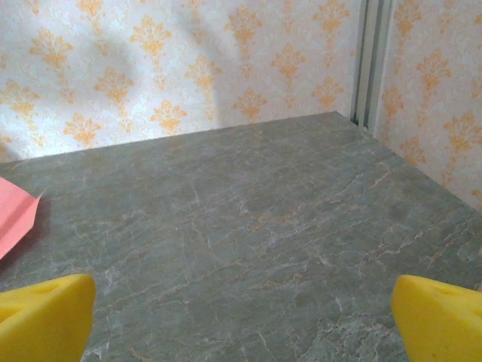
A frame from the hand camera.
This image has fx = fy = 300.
### need to line the fingers up with the paper at <19, 205>, which way, left or right? Return JSON.
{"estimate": "left"}

### Find the depth of the paper at <19, 205>. Use centimetres. Round it. Return JSON.
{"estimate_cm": 35}

